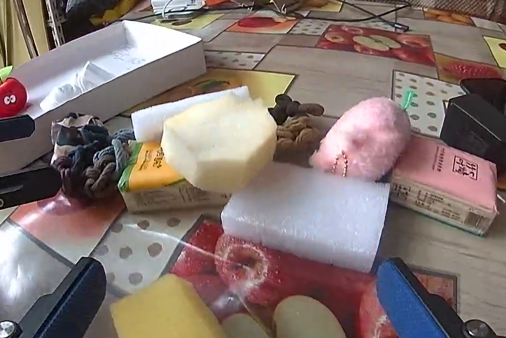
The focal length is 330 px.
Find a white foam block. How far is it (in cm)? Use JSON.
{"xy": [304, 213], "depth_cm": 17.1}
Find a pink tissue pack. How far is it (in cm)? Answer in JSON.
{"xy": [435, 180], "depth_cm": 16.5}
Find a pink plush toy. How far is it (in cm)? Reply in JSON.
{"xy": [365, 142], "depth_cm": 16.9}
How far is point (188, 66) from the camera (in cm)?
34.9
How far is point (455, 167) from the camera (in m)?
0.169
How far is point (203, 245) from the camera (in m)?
0.185
